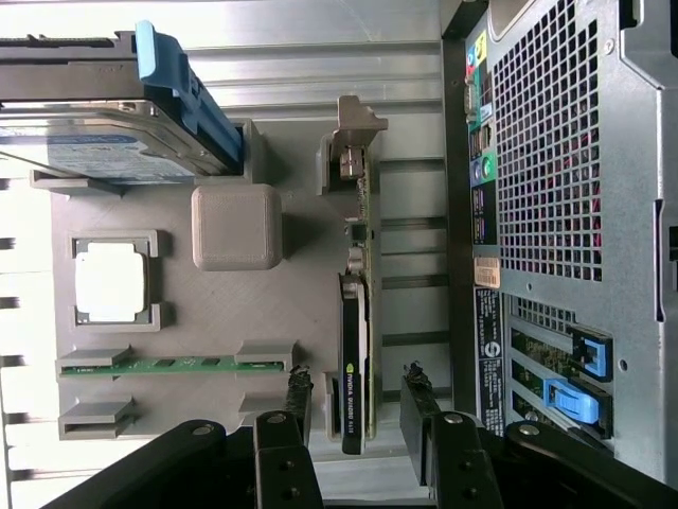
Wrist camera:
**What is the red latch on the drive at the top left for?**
The latch there is blue, not red.

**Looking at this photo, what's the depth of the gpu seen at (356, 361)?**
~20.8 centimetres

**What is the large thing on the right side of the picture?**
It is a metal computer case with its back panel showing.

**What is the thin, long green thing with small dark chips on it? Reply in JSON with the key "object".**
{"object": "memory module"}

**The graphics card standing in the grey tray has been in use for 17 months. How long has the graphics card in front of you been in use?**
17 months

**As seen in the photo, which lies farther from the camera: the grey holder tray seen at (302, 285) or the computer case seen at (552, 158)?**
the grey holder tray

